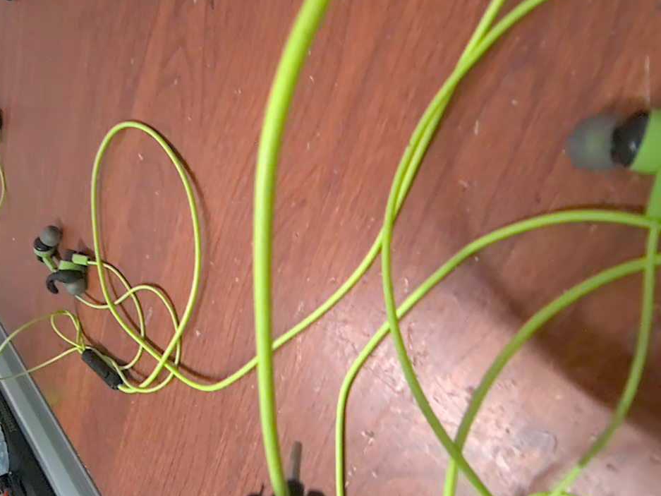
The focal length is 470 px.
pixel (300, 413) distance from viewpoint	173 millimeters.
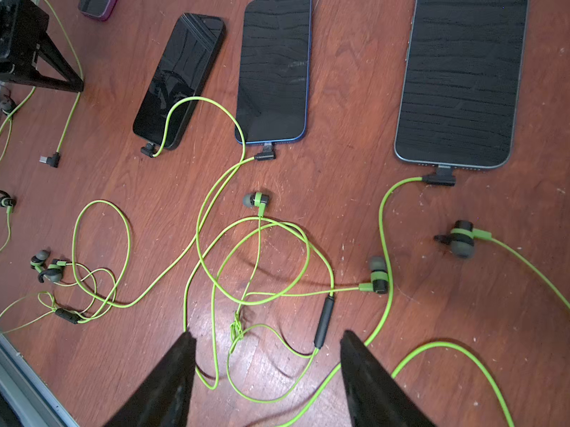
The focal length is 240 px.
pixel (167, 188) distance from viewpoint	246 millimeters.
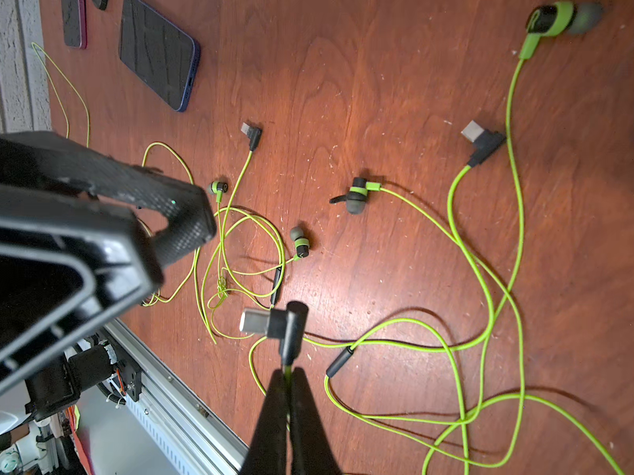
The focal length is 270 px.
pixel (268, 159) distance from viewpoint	231 millimeters.
